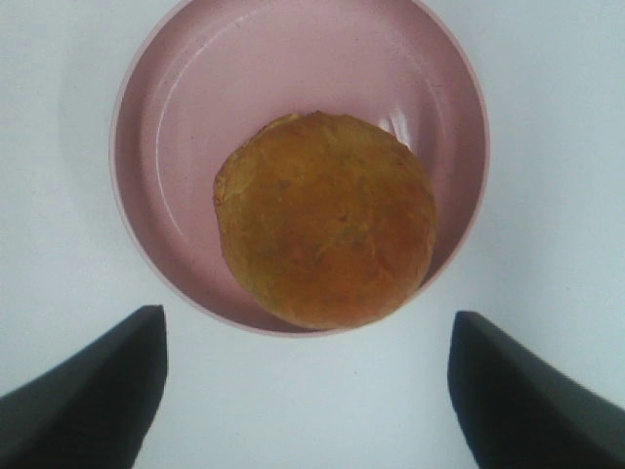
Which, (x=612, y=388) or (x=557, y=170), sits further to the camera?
(x=557, y=170)

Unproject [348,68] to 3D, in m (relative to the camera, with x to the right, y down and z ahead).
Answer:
(0.021, -0.089, 0.295)

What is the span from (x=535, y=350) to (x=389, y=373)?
9.01 inches

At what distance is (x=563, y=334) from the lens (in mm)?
325

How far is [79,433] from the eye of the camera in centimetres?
8.0

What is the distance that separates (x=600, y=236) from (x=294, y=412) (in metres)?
0.228

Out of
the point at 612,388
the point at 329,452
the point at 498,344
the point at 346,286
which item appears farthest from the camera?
the point at 329,452

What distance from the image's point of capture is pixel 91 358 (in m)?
0.093

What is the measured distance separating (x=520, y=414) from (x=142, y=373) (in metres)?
0.079

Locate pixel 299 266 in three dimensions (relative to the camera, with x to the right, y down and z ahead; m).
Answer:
(-0.006, 0.021, 0.207)

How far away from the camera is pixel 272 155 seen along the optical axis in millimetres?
217

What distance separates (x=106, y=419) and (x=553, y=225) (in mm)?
301

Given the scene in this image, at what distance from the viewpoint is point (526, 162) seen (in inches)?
12.34

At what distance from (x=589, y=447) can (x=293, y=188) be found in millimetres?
149

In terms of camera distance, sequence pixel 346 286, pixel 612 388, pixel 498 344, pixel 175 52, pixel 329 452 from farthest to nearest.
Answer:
pixel 329 452, pixel 175 52, pixel 346 286, pixel 498 344, pixel 612 388

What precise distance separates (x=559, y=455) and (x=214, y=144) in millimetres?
239

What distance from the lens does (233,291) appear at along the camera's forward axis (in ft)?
0.940

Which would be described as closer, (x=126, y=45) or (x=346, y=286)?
(x=346, y=286)

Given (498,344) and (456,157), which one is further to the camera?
(456,157)

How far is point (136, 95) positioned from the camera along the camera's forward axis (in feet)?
0.845

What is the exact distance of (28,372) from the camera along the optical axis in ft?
0.923

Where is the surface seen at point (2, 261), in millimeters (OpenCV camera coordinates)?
(-173, 25, 274)

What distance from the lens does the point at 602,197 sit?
0.322m
